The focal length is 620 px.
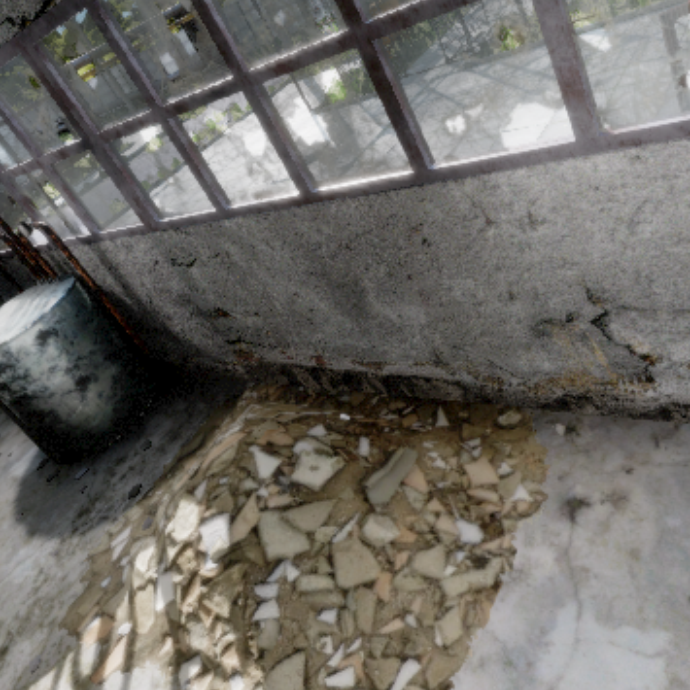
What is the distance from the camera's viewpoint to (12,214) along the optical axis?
115ft

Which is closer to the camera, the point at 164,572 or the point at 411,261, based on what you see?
the point at 411,261

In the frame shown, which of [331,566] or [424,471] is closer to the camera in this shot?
[331,566]

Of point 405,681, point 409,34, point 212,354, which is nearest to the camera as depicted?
point 405,681

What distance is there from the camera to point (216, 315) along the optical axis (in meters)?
8.15

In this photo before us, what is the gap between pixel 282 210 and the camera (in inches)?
235

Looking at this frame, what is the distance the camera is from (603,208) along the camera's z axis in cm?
421

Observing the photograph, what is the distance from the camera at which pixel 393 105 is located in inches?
178

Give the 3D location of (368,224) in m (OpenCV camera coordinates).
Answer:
(0.22, -1.11, 5.50)

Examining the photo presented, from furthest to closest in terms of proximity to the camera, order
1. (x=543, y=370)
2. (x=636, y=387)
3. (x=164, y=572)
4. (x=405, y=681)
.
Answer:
(x=164, y=572) > (x=543, y=370) > (x=636, y=387) > (x=405, y=681)

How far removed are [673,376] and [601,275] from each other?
1.09 meters

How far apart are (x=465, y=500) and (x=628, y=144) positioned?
3331 millimetres

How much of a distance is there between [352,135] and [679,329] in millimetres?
13480

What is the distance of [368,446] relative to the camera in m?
6.39

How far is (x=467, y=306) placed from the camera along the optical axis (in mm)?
5601

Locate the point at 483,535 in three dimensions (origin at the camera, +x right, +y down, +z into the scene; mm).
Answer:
(1163, 1558, 5393)

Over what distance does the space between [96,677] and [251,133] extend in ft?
66.0

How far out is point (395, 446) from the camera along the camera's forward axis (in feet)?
20.7

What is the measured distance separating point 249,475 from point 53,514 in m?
4.18

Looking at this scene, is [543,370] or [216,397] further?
[216,397]

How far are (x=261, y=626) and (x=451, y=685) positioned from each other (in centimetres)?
164

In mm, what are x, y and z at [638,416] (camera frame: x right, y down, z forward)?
(2573, 598, 5497)

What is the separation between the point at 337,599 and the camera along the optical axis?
17.6ft
